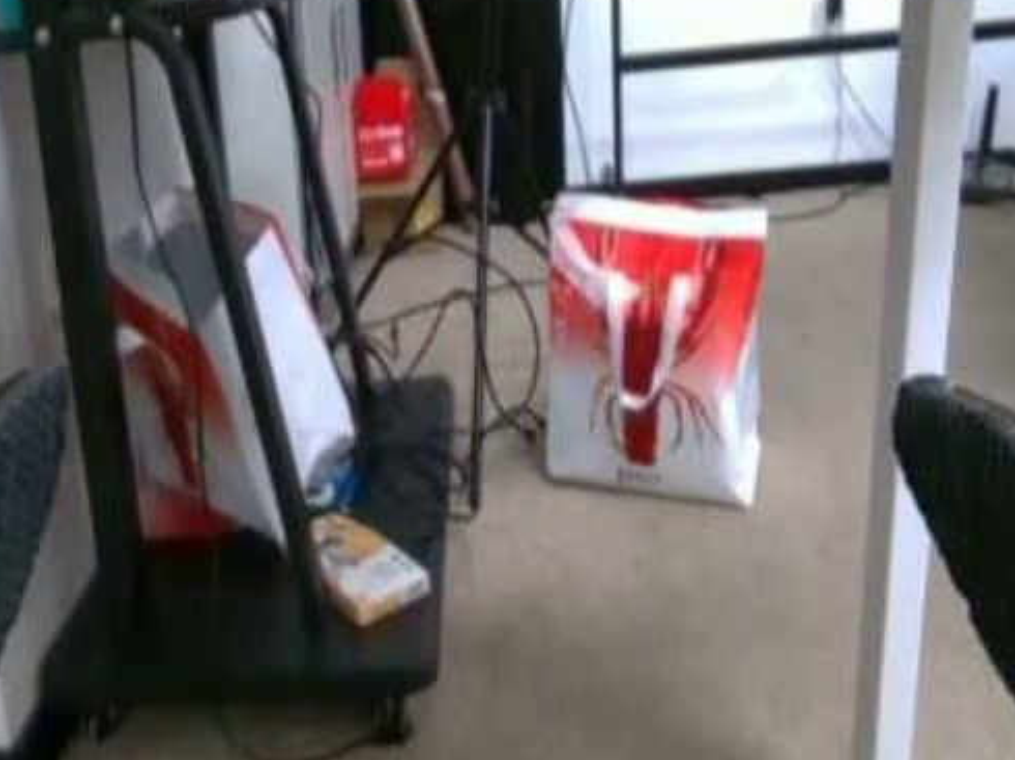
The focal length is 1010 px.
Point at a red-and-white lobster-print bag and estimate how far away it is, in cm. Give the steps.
Location: (653, 398)
Endpoints: (551, 346), (756, 354)
Span in the image = √((756 - 551)² + (354 - 346)²) = 205 px
True span ≈ 27.2 cm
Depth = focal length × true span / span in the image = 1010 × 27.2 / 205 = 134.0 cm
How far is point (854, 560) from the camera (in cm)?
124.3
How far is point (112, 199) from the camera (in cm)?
121.5
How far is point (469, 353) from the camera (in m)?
1.93
